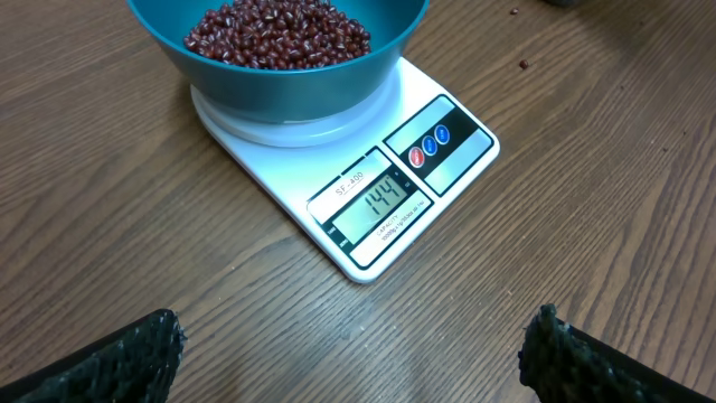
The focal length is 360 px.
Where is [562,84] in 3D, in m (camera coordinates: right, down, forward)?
(0.181, -0.106, 0.322)

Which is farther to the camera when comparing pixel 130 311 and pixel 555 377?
pixel 130 311

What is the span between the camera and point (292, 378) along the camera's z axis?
0.201m

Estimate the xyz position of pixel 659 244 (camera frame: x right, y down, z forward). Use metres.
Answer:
(0.216, 0.030, 0.258)

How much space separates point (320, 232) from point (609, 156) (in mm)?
242

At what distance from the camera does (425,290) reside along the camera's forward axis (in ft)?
0.753

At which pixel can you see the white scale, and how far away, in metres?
(369, 184), 0.238 metres

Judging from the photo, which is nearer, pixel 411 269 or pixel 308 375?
pixel 308 375

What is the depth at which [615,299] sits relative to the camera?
23.7 cm

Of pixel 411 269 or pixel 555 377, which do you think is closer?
pixel 555 377

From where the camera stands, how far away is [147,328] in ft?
0.266

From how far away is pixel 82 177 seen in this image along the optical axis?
24.4 cm

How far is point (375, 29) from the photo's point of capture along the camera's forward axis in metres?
0.264

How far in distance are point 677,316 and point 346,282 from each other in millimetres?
219

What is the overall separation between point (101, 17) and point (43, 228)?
19.9cm

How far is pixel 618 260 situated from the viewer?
0.250 meters

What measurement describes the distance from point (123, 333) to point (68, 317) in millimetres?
177

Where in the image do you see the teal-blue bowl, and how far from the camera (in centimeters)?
[280,56], 22.8 centimeters

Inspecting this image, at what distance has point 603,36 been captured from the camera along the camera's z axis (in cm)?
35.7
